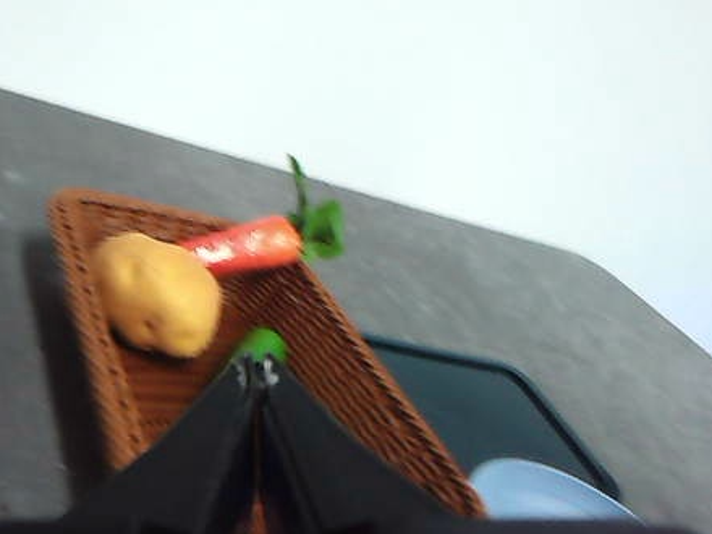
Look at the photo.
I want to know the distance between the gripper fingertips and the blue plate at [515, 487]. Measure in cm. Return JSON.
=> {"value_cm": 42.8}
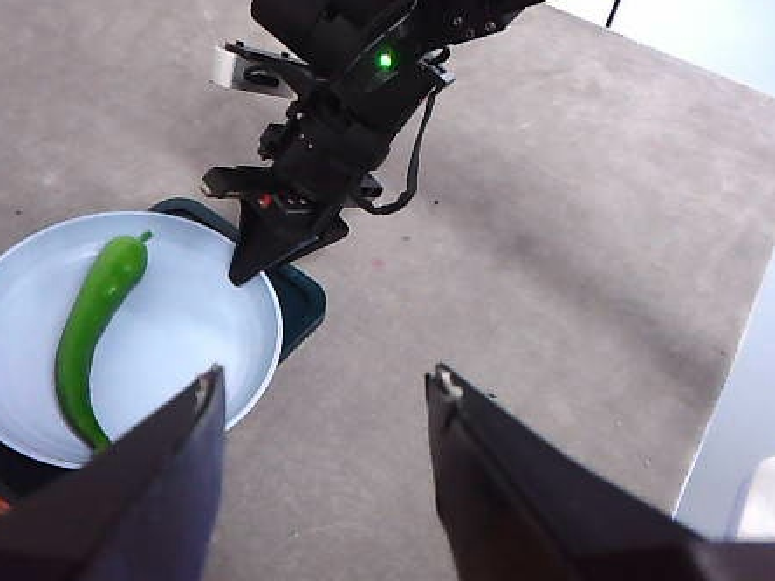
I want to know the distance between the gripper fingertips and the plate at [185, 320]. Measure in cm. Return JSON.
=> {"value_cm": 43.0}
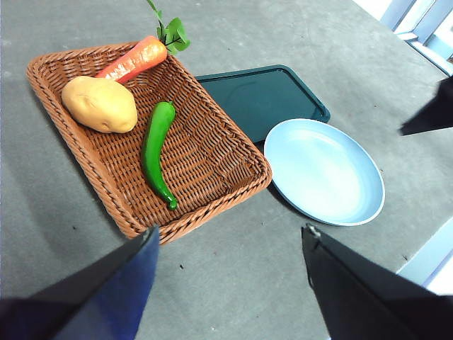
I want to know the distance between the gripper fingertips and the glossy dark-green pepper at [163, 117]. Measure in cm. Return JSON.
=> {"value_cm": 32.3}
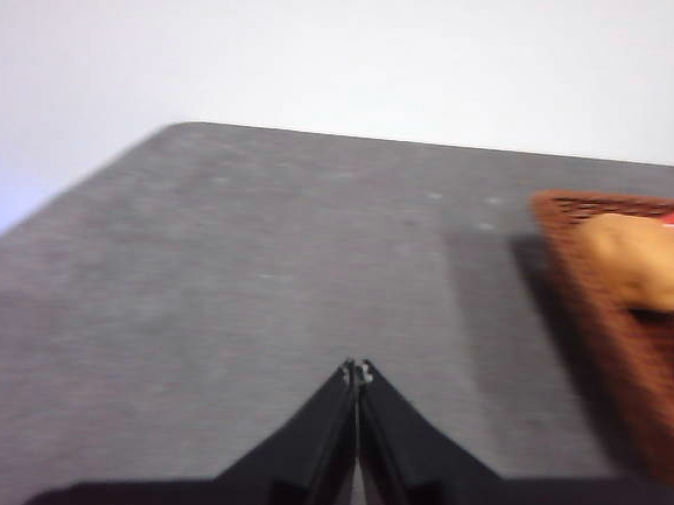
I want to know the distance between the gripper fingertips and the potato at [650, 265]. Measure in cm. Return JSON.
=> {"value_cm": 29.1}
